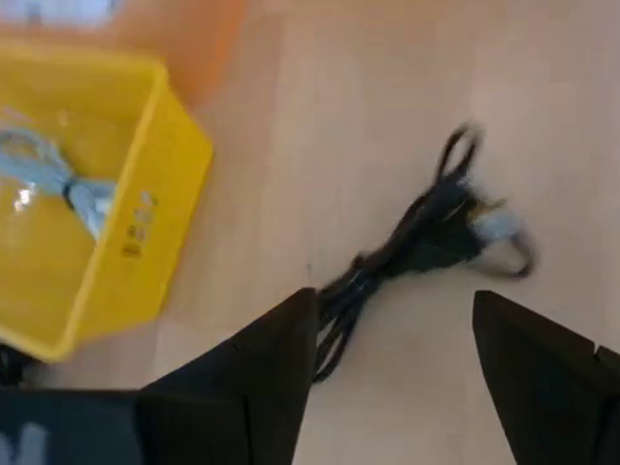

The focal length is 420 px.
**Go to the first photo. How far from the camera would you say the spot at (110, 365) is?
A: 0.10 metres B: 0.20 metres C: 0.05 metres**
B: 0.20 metres

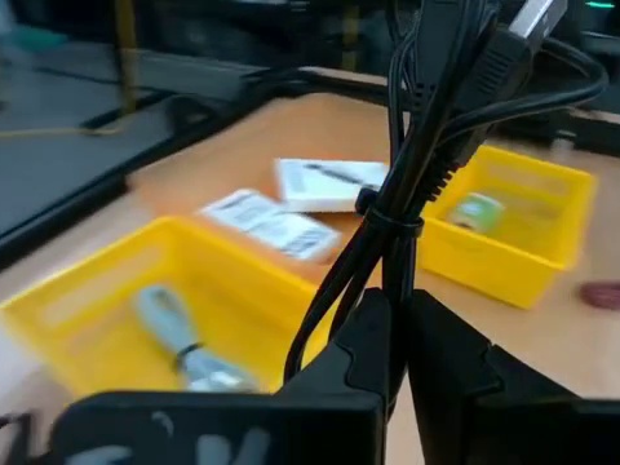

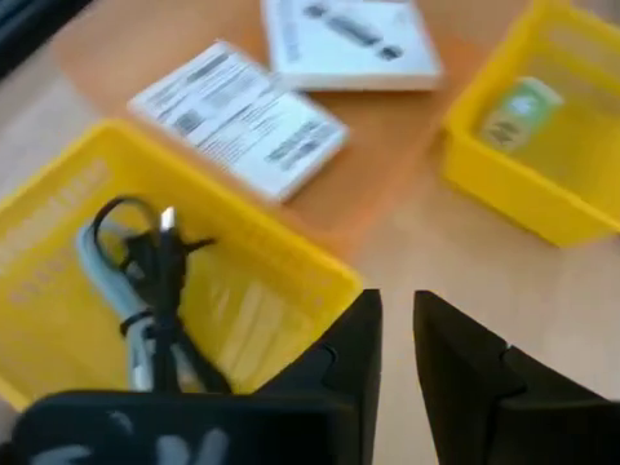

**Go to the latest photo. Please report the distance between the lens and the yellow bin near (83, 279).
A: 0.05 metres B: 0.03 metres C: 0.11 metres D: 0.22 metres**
D: 0.22 metres

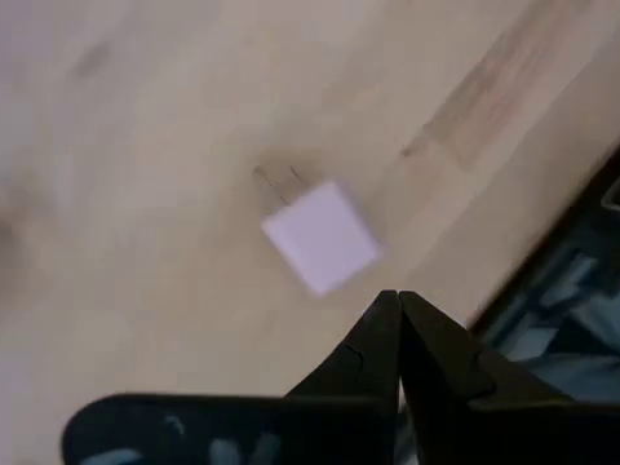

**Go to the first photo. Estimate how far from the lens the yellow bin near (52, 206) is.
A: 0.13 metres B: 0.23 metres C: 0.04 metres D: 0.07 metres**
B: 0.23 metres

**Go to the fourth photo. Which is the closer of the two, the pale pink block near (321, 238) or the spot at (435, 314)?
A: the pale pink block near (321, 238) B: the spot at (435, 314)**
B: the spot at (435, 314)

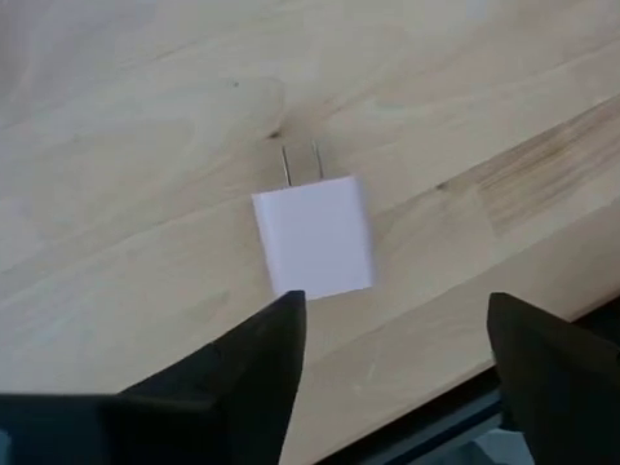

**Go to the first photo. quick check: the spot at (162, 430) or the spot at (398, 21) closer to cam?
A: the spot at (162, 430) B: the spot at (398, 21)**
A: the spot at (162, 430)

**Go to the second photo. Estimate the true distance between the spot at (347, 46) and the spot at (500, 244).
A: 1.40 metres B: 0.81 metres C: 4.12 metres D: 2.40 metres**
D: 2.40 metres

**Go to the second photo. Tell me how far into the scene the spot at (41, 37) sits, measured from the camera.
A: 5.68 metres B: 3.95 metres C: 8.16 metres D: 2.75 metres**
B: 3.95 metres

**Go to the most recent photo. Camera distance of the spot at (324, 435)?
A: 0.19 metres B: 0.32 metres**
A: 0.19 metres

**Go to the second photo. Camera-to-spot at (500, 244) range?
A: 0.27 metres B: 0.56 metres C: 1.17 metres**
A: 0.27 metres

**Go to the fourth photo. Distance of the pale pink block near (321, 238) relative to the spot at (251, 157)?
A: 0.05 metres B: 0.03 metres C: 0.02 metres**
A: 0.05 metres

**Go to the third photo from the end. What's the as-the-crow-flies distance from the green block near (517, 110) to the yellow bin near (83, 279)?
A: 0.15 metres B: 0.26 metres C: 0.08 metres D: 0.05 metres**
B: 0.26 metres

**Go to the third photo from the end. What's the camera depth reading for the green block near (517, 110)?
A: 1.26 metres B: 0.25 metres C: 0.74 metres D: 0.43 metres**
B: 0.25 metres

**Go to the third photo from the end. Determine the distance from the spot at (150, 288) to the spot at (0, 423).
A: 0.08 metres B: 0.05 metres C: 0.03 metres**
A: 0.08 metres

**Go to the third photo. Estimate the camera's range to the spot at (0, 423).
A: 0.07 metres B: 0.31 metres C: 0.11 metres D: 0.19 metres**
D: 0.19 metres

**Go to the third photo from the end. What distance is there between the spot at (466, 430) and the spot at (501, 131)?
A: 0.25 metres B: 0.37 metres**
A: 0.25 metres

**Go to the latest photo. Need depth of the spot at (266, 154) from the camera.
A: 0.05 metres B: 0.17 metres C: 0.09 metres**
B: 0.17 metres

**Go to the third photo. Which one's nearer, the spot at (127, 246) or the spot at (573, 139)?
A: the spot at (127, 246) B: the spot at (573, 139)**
A: the spot at (127, 246)

